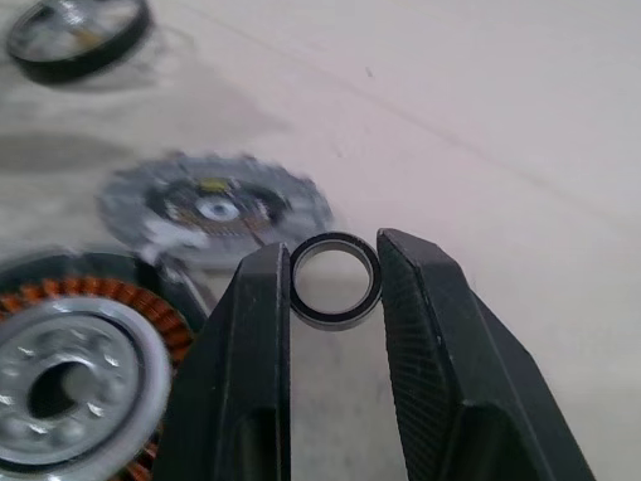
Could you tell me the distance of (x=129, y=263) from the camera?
16.2 cm

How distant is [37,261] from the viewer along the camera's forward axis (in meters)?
0.165

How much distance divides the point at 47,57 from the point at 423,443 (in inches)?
10.88

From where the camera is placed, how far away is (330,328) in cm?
10.0

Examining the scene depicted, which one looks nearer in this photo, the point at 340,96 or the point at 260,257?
the point at 260,257

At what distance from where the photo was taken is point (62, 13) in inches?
10.81

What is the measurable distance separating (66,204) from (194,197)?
0.054 meters

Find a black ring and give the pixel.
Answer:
(335, 319)

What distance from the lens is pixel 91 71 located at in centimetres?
25.1

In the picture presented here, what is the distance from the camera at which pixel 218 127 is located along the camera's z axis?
24.1 cm

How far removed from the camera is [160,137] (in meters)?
0.231

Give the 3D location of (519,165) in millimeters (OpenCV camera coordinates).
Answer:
(97, -37, 246)

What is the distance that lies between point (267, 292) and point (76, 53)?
0.233m

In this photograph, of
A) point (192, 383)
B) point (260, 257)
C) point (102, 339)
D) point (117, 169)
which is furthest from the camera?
point (117, 169)

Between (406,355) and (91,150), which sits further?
(91,150)

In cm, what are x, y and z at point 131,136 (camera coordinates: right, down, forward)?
(-9.0, -4.9, 22.9)

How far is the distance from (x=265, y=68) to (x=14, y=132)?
135mm

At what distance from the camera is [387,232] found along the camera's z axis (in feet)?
0.317
